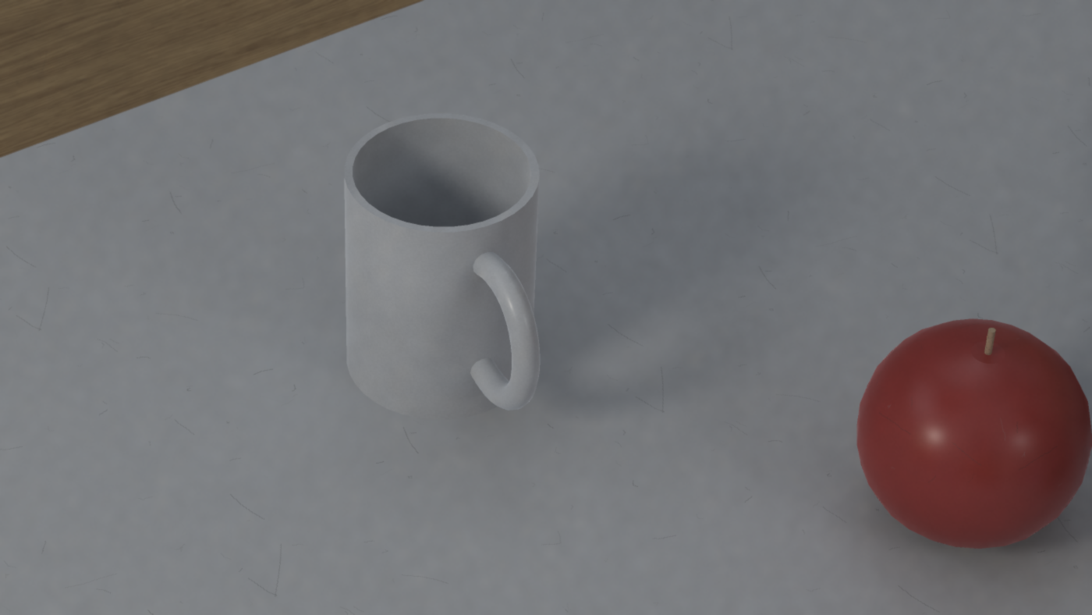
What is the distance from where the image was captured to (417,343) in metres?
1.04

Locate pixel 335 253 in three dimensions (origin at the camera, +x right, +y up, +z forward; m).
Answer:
(-0.083, 0.021, 1.133)

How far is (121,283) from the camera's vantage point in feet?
3.66

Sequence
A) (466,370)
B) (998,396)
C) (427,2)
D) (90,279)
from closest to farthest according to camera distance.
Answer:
(998,396) < (466,370) < (90,279) < (427,2)

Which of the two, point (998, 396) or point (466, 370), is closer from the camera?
point (998, 396)

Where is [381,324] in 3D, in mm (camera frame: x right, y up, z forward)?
(-60, -6, 1040)

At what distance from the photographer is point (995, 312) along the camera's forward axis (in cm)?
111.9

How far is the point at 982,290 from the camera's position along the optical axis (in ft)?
3.71

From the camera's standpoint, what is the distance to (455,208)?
1.08 meters

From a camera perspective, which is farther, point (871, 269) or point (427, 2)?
point (427, 2)

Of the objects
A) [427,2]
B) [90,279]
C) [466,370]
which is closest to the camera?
[466,370]

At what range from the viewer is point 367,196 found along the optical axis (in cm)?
105.9

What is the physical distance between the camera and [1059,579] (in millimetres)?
1009

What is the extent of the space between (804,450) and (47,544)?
276mm

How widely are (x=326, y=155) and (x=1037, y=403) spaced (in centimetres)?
34.3

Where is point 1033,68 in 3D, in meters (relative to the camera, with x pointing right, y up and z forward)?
(0.212, 0.104, 1.247)

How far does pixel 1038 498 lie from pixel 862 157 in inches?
9.93

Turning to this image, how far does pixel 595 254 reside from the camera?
3.735 ft

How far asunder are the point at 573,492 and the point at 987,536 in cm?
15.0

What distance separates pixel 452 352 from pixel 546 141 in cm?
17.9

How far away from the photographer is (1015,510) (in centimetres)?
97.8

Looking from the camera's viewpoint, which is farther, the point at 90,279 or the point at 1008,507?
the point at 90,279

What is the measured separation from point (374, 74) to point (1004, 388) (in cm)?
36.3
